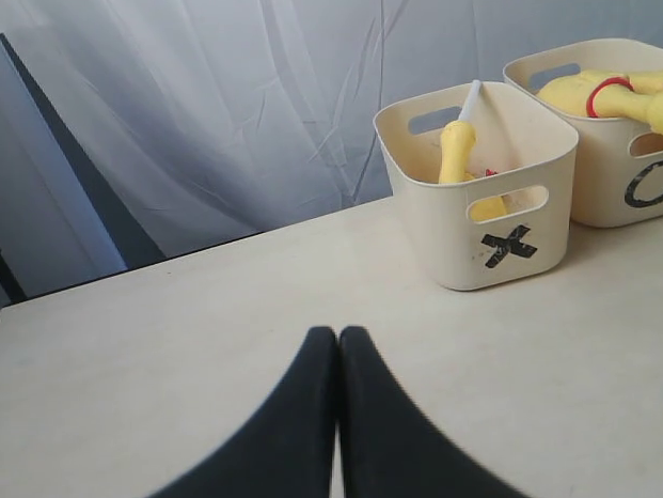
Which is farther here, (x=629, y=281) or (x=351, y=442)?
(x=629, y=281)

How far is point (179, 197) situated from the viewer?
99.6 centimetres

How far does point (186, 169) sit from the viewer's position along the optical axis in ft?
3.06

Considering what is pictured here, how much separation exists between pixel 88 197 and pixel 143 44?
0.35 meters

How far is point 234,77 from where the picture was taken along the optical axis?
794mm

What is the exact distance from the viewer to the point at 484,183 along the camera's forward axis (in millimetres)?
479

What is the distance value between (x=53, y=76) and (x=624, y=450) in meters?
0.88

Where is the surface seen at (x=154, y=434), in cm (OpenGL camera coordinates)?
(-16.9, -17.6, -51.5)

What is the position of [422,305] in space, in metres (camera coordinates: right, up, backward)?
(0.099, -0.061, -0.577)

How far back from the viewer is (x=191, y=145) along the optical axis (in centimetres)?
87.7

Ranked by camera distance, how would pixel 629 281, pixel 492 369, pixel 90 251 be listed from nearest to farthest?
pixel 492 369, pixel 629 281, pixel 90 251

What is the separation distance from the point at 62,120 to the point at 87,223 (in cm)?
22.8

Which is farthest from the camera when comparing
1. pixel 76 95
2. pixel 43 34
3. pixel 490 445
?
pixel 76 95

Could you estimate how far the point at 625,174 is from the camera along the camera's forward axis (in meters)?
0.56

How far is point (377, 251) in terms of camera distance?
0.67 metres

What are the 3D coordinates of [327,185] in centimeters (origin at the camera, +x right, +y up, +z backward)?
(-0.8, 11.3, -92.7)

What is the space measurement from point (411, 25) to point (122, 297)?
56.6cm

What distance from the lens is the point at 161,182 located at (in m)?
0.97

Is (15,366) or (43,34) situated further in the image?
(43,34)

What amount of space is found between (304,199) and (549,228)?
0.50m

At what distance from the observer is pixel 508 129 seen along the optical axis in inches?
26.33

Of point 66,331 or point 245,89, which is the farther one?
point 245,89

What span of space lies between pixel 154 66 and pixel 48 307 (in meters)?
0.38
